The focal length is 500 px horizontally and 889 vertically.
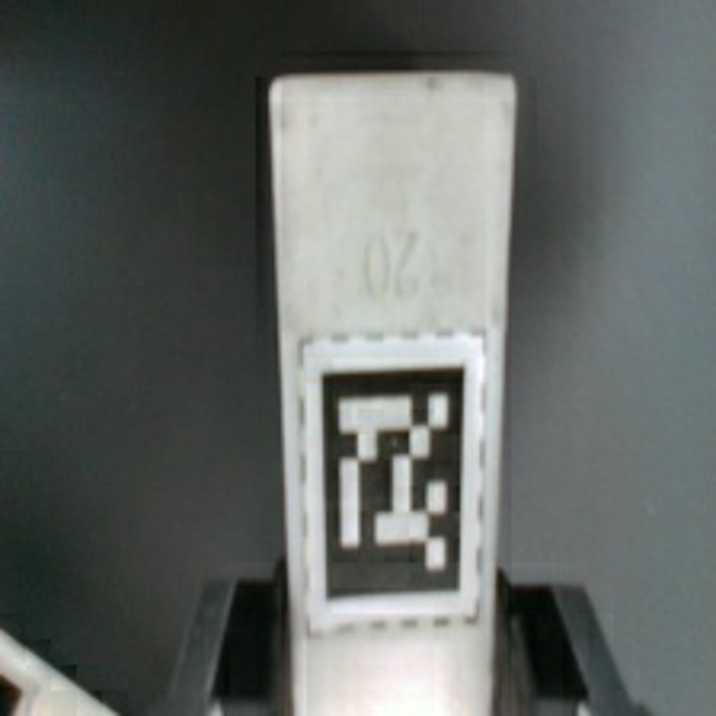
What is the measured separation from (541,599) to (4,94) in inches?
4.42

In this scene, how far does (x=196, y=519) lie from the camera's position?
0.397ft

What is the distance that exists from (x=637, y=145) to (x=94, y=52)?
0.366 feet

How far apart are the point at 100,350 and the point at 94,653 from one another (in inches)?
1.84

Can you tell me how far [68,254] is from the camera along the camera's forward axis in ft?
0.35

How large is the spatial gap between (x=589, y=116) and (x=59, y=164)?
109mm

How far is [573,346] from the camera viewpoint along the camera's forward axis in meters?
0.12

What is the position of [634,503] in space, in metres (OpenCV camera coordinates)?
(0.068, 0.021, 0.126)

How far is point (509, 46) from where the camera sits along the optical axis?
102 millimetres

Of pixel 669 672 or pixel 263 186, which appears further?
pixel 669 672

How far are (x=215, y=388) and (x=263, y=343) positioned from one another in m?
0.01

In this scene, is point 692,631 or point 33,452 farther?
point 692,631

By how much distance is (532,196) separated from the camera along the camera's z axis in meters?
0.11

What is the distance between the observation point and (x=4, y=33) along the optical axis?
0.319ft

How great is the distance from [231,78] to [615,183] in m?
0.08

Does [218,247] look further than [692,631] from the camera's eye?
No

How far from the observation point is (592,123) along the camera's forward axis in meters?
0.11

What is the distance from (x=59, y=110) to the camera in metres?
0.10

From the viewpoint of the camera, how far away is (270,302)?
11.1cm

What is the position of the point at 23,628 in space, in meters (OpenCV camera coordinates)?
(-0.084, 0.038, 0.125)

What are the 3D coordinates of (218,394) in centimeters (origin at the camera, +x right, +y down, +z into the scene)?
(-3.3, 0.5, 11.5)
